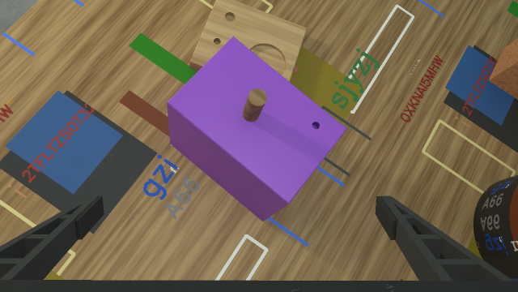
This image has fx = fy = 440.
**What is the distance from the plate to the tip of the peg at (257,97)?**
Approx. 0.022 m.

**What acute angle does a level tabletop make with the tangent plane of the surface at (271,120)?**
Approx. 0 degrees.

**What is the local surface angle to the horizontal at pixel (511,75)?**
Approx. 90 degrees.

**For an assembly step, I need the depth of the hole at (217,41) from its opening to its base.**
Approx. 0.004 m.

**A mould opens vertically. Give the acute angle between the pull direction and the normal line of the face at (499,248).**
Approx. 89 degrees.

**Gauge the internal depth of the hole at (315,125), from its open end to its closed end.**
Approx. 0.005 m.

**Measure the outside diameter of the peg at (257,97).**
Approx. 0.009 m.

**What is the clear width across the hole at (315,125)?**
Approx. 0.004 m.

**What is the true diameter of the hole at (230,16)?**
Approx. 0.007 m.

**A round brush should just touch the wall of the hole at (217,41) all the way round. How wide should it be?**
Approx. 0.005 m.

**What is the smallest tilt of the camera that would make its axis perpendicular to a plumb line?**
Approx. 71 degrees.

